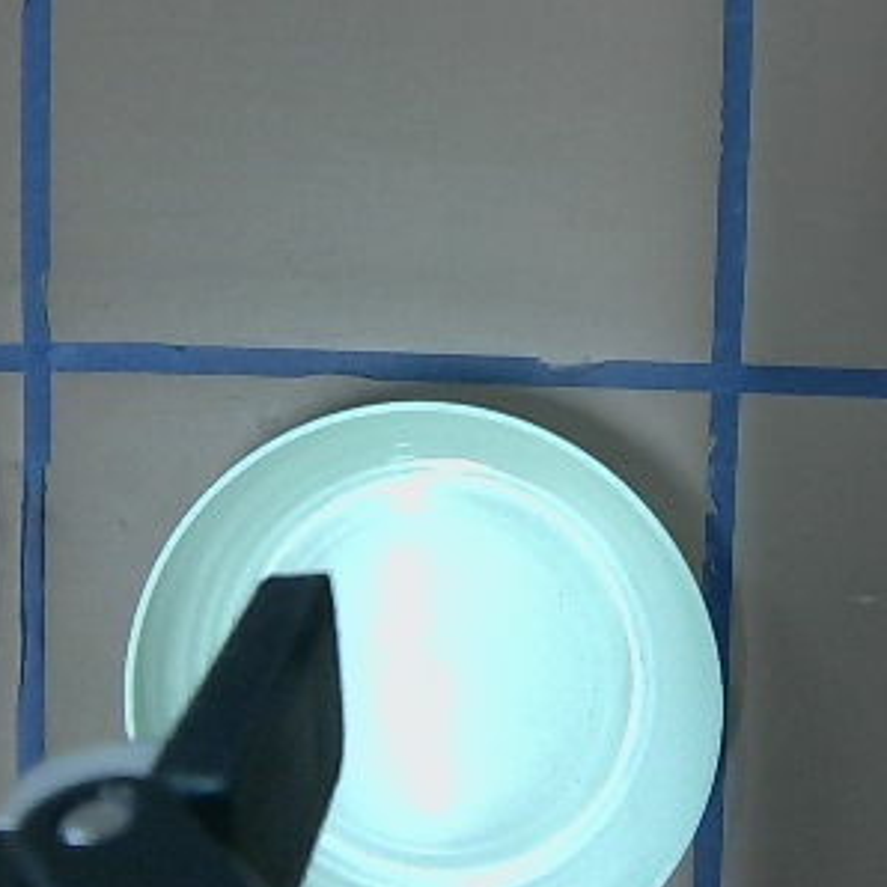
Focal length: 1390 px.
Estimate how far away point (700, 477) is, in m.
0.473
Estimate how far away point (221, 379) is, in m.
0.479
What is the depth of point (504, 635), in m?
0.473
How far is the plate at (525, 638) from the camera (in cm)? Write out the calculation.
True size ≈ 19.6 cm
Edge pixels: (232, 469), (662, 885)
Apparent size = √((662 − 232)² + (885 − 469)²) = 598 px
Depth = focal length × true size ÷ apparent size = 1390 × 19.6 ÷ 598 = 45.6 cm
